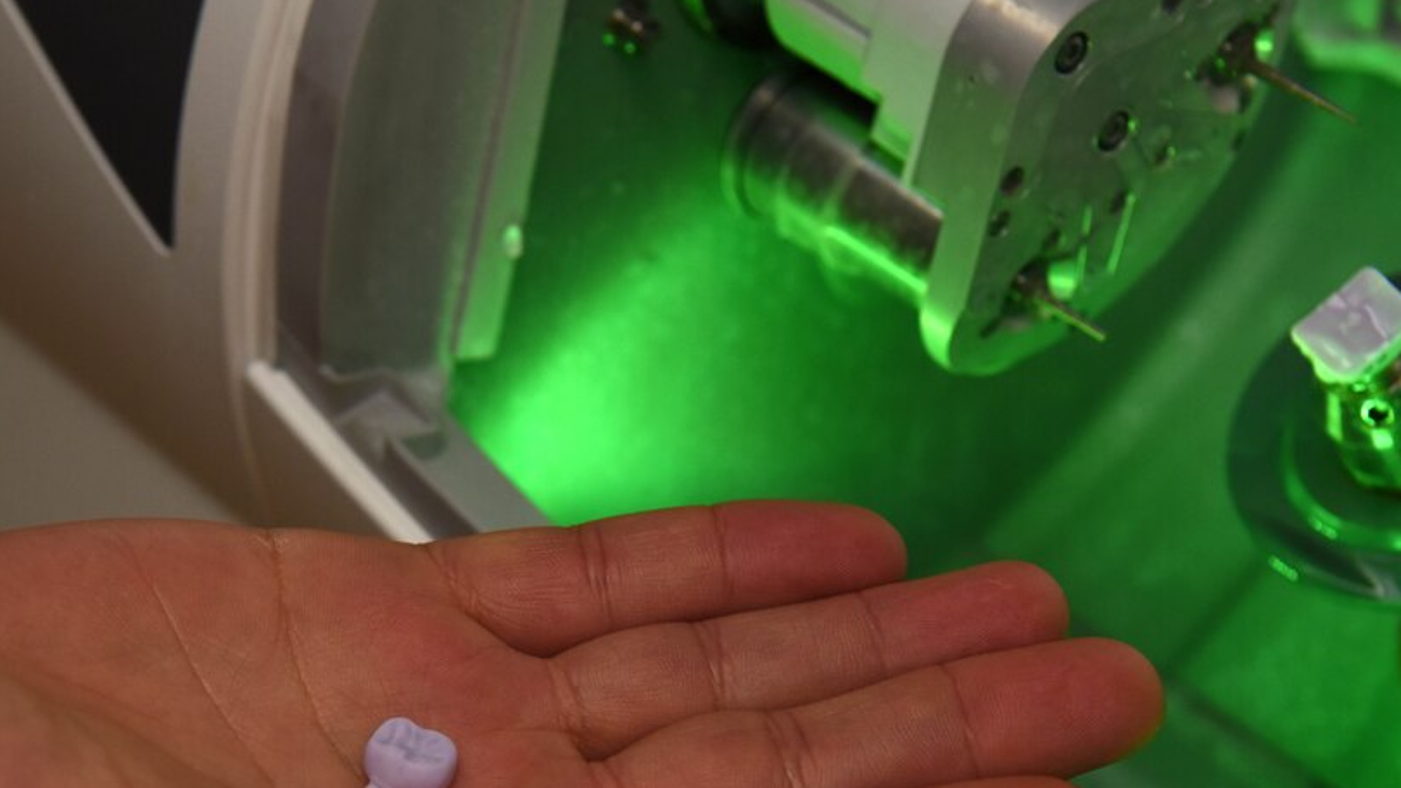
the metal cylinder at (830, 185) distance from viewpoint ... 51.4 cm
